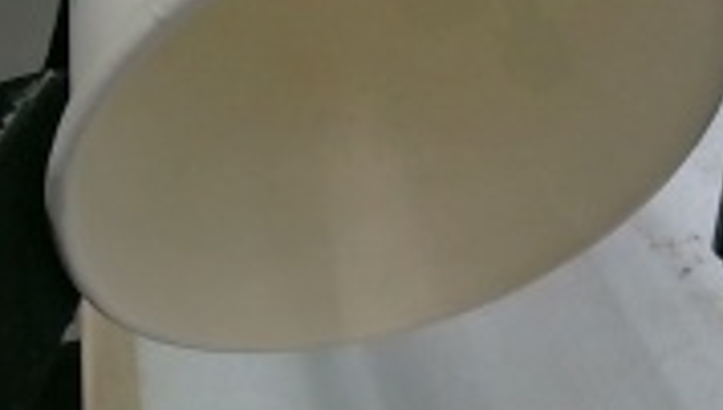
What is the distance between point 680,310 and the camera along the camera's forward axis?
22.5cm

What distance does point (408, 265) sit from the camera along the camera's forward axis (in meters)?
0.11

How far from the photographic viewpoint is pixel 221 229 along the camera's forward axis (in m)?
0.10

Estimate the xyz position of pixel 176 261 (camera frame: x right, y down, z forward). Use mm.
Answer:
(-20, 6, 95)

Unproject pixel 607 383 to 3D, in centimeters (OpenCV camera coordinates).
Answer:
(5.7, 4.2, 21.0)

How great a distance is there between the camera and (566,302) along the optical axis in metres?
0.23

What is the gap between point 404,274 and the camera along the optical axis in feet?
0.35

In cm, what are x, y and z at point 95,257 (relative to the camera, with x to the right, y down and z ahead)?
(-2.7, 0.5, 8.9)

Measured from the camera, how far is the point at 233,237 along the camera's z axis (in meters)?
0.10

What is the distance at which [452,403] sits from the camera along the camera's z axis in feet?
0.69

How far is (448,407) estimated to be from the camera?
20.9cm

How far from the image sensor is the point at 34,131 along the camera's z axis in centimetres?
9.1
